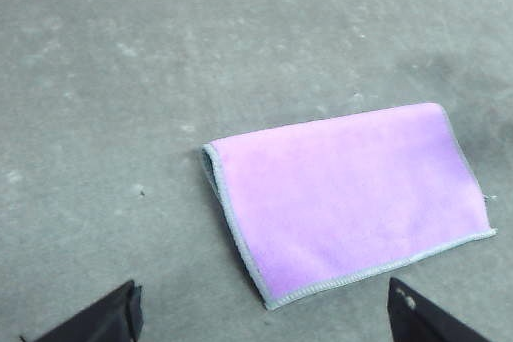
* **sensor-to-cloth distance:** 35.3 cm
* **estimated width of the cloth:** 13.2 cm
